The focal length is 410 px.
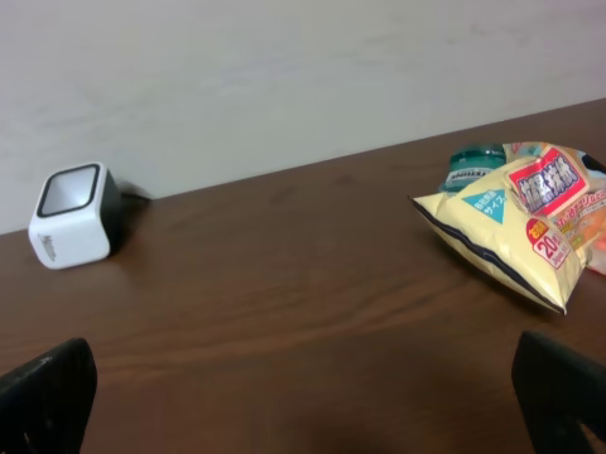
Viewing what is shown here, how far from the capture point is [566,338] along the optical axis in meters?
0.279

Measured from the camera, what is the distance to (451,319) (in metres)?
0.314

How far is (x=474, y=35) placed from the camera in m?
0.546

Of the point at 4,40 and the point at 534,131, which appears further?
the point at 534,131

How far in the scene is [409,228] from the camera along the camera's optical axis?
0.426 meters

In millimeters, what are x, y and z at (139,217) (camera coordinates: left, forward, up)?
(234, 581, 14)

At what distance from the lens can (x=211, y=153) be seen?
1.909ft

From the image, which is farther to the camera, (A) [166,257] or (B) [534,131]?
(B) [534,131]

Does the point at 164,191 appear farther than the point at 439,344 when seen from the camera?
Yes

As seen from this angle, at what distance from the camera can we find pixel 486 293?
1.080ft

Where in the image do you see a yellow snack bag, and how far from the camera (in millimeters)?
[516, 215], 280 millimeters

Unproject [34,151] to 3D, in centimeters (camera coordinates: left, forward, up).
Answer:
(36.4, 54.6, 10.2)

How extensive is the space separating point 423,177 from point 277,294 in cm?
25.4

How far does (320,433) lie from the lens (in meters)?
0.257

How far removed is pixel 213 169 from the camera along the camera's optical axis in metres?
0.597

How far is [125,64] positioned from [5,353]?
0.350 metres

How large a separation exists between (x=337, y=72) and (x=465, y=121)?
0.211m

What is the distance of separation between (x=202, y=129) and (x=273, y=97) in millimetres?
106
